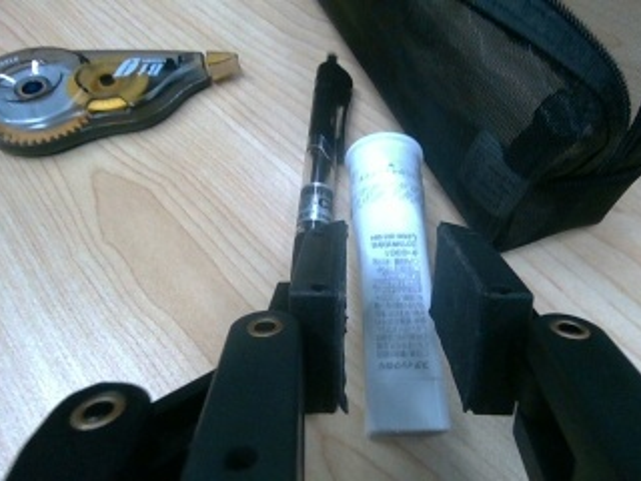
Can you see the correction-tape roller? Yes
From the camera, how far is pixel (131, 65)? Somewhere near 0.181m.
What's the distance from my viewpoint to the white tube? 0.098m.
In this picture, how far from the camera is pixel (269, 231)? Somewhere near 0.152m.
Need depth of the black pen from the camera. Roughly 0.158m.
